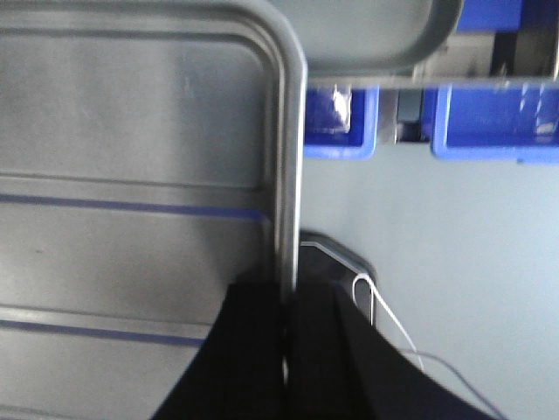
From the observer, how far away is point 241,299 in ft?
0.331

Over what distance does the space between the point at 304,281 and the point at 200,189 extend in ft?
0.121

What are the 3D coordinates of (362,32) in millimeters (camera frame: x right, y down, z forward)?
(43, -84, 226)

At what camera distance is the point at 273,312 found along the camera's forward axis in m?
0.096

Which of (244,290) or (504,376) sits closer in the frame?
(244,290)

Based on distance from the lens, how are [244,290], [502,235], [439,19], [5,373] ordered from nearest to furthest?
[244,290]
[5,373]
[439,19]
[502,235]

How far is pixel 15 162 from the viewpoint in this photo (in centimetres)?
11.9

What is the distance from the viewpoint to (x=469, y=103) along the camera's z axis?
841mm

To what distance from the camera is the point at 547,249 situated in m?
0.942

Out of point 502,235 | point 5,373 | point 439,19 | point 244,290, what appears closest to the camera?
point 244,290

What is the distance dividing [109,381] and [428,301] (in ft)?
2.930

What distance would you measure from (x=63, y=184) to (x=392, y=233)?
877 mm

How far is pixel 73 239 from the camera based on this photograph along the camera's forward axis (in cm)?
12.7

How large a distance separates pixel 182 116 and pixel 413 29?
0.153 m

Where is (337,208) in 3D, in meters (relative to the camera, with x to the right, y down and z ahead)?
(0.140, 0.036, 1.048)

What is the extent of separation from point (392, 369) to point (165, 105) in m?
0.085

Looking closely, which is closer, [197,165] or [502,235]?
[197,165]

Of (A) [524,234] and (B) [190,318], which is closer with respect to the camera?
(B) [190,318]

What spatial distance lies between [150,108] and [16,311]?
0.076 meters

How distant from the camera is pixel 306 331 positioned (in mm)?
91

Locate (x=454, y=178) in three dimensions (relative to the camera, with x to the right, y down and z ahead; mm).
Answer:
(380, -33, 942)

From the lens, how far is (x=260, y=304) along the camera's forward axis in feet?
0.326

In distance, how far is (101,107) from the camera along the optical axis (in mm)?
117
